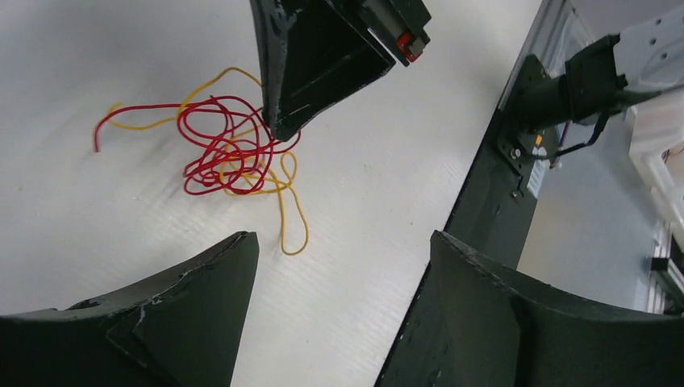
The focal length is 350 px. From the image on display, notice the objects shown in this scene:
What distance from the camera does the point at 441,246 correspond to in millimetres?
133

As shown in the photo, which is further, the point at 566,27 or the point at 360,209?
the point at 566,27

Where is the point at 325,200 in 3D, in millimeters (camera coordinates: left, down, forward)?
(19, 3, 308)

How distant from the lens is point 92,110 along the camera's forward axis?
0.738 feet

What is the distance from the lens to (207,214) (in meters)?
0.255

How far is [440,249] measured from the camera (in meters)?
0.136

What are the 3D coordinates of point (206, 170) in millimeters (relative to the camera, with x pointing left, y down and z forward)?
(103, -19, 257)

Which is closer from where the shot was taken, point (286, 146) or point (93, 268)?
point (93, 268)

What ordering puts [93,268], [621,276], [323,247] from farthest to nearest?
1. [621,276]
2. [323,247]
3. [93,268]

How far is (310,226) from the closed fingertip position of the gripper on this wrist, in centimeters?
15.1

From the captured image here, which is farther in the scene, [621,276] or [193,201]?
[621,276]

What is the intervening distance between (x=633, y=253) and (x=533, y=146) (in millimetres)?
353

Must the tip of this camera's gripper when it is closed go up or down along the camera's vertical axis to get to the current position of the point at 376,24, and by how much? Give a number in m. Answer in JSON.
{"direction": "up", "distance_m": 0.089}

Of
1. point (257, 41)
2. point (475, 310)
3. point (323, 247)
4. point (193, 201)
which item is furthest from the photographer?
point (323, 247)

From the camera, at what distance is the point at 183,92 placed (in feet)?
0.840

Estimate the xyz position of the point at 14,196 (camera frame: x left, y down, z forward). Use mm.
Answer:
(193, 0, 200)

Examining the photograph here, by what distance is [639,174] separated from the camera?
0.678m

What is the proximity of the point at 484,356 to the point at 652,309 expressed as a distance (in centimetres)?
80.1

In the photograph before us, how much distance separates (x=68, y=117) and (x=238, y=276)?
0.604 feet

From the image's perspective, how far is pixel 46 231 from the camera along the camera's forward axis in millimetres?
205

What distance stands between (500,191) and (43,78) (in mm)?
453

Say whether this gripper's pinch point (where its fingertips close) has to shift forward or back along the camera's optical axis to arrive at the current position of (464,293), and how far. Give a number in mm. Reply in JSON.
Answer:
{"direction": "back", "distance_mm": 42}

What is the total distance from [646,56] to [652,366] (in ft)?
1.519

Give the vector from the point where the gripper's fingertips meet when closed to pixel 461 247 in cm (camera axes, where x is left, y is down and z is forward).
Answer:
(-4.1, -0.1, -2.9)

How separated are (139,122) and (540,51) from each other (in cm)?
56.7

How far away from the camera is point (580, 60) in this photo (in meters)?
0.417

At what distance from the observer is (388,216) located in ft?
1.124
